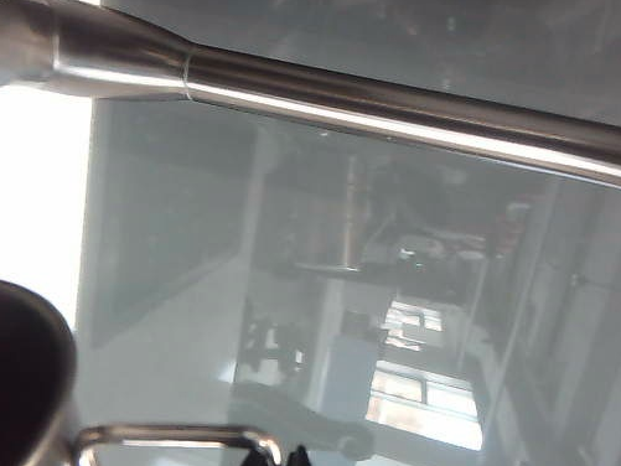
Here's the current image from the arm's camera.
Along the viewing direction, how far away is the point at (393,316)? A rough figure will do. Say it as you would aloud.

Thirteen inches.

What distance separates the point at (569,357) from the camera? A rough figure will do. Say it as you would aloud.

Twelve inches.

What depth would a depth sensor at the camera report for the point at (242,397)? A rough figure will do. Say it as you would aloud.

Fourteen inches.

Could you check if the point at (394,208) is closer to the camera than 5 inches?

No.

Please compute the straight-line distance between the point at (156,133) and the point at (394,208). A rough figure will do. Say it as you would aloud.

Six inches.

